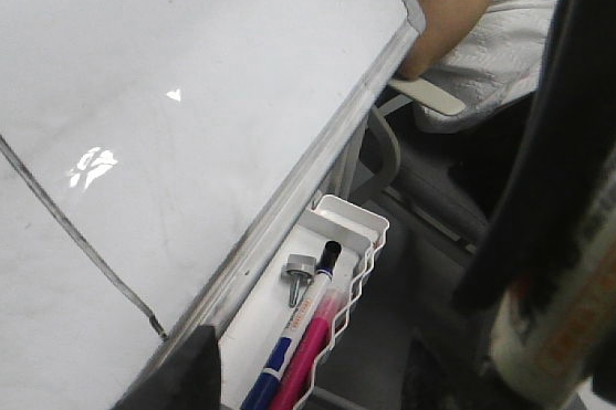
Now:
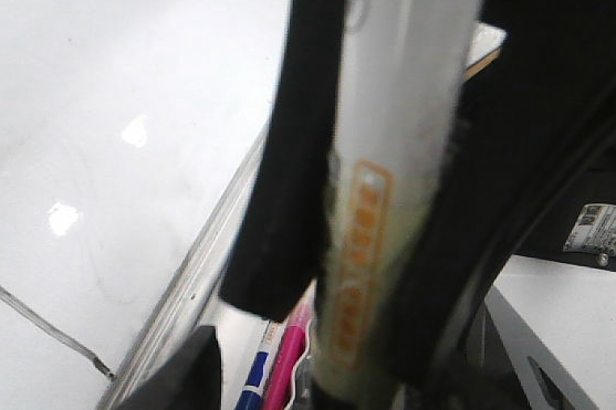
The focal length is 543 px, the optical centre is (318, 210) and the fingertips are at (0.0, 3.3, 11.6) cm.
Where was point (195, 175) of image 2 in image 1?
[263, 155]
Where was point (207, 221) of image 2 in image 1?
[268, 201]
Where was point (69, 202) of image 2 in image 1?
[148, 161]
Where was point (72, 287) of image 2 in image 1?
[141, 244]
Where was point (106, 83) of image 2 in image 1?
[197, 51]
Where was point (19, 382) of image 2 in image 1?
[81, 327]
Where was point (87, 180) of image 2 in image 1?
[168, 142]
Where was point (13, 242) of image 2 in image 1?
[94, 190]
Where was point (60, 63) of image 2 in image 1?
[159, 23]
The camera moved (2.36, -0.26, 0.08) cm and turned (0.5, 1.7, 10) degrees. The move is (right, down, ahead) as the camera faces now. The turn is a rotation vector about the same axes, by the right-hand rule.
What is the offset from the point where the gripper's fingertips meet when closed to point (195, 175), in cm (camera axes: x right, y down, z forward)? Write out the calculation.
Match in image 1: (263, 155)
Lens distortion: small
With the camera's turn undone = (263, 155) rotated by (-0.5, -1.7, -10) degrees = (238, 171)
Shift in x = 238 - 195 = 43 px
Pixels from centre = 238 - 318 = -80 px
Depth = (focal length × move right - pixels from centre × move ahead) / shift = (543 × 2.36 - (-80) × 0.08) / 43 = (1281.48 - (-6.4)) / 43 = 1287.88 / 43 = 30.0 cm
Right of the camera = (x - centre x) × depth / focal length = (195 - 318) × 30.0 / 543 = -6.8 cm
Down from the camera = (y - centre y) × depth / focal length = (175 - 210) × 30.0 / 543 = -1.9 cm
From the fingertips = (right, down, depth) - fingertips = (-6.8, -1.9, 30.0) - (0.0, 3.3, 11.6) = (-6.8, -5.2, 18.4) cm
Would the fingertips close on that exact spot? no
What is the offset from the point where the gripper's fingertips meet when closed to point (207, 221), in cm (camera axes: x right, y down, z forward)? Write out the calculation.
Match in image 1: (268, 201)
Lens distortion: small
With the camera's turn undone = (268, 201) rotated by (-0.5, -1.7, -10) degrees = (251, 216)
Shift in x = 251 - 207 = 44 px
Pixels from centre = 251 - 318 = -67 px
Depth = (focal length × move right - pixels from centre × move ahead) / shift = (543 × 2.36 - (-67) × 0.08) / 44 = (1281.48 - (-5.36)) / 44 = 1286.84 / 44 = 29.2 cm
Right of the camera = (x - centre x) × depth / focal length = (207 - 318) × 29.2 / 543 = -6.0 cm
Down from the camera = (y - centre y) × depth / focal length = (221 - 210) × 29.2 / 543 = 0.6 cm
From the fingertips = (right, down, depth) - fingertips = (-6.0, 0.6, 29.2) - (0.0, 3.3, 11.6) = (-6.0, -2.7, 17.6) cm
Would the fingertips close on that exact spot? no
